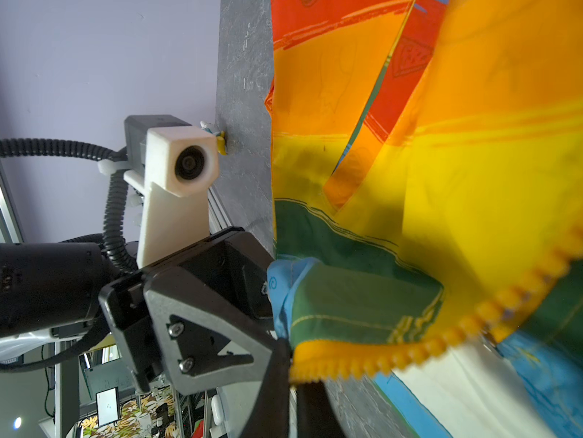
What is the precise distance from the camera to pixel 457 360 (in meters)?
0.130

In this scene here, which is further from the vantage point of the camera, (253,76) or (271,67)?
(253,76)

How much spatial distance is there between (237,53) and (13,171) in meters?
0.478

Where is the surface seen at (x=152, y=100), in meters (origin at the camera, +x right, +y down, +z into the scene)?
(-0.289, -0.232, 0.502)

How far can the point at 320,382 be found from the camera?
0.233ft

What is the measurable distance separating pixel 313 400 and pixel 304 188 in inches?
5.79

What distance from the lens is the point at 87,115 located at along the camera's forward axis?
474 mm

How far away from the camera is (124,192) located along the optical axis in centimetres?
15.3

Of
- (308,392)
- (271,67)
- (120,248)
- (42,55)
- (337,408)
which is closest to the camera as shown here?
(308,392)

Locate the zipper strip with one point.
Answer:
(373, 364)

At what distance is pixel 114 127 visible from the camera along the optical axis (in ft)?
1.645

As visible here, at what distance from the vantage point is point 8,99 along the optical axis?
1.368 feet

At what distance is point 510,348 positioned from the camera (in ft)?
0.330

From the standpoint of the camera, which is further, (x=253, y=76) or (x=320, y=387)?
(x=253, y=76)

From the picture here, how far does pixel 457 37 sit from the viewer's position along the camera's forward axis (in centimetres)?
7.4

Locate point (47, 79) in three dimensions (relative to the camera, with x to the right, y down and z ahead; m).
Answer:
(-0.432, -0.232, 0.425)

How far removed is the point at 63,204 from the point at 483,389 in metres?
0.716

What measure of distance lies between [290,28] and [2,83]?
556 mm
